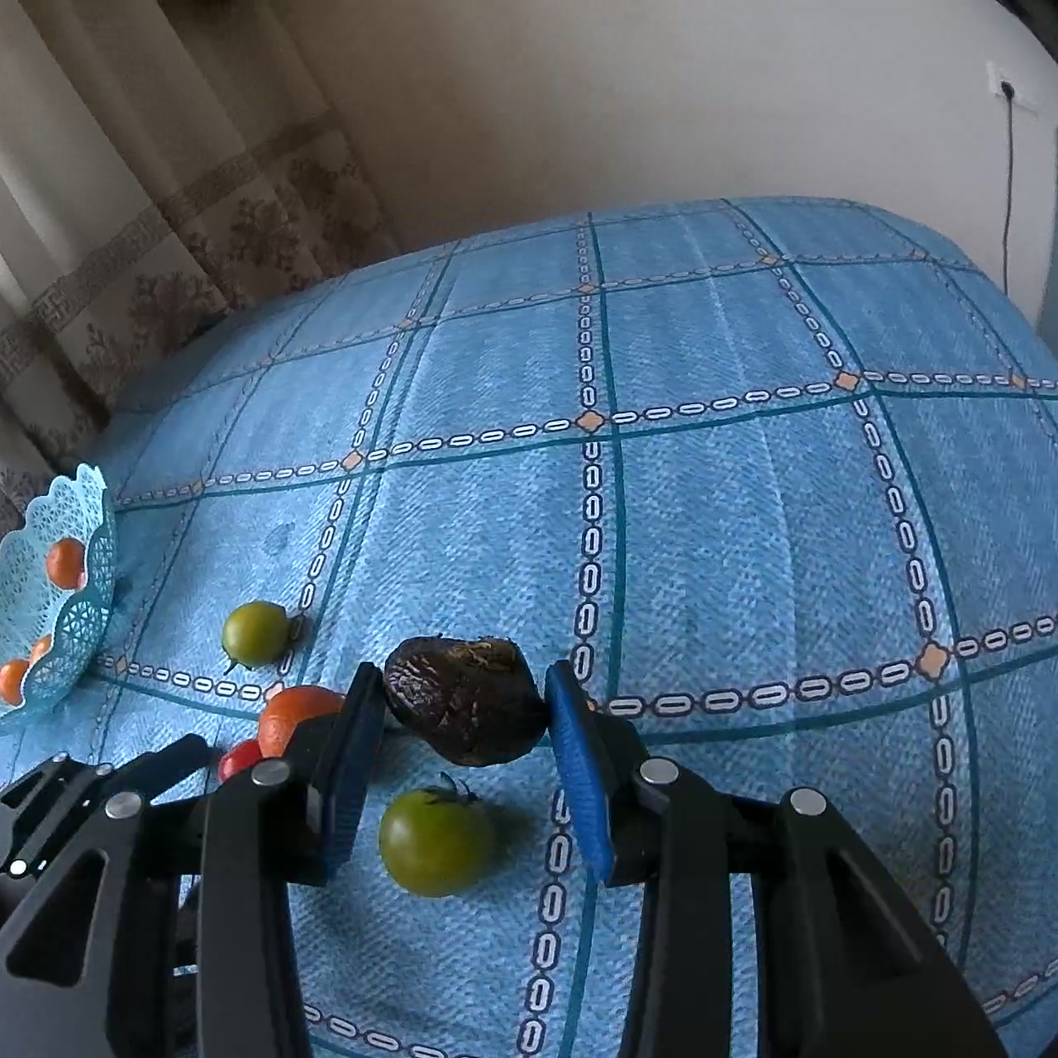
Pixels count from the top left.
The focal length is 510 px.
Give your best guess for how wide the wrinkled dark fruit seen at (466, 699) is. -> 3.5 centimetres
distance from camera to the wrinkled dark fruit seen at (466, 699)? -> 10.4 centimetres
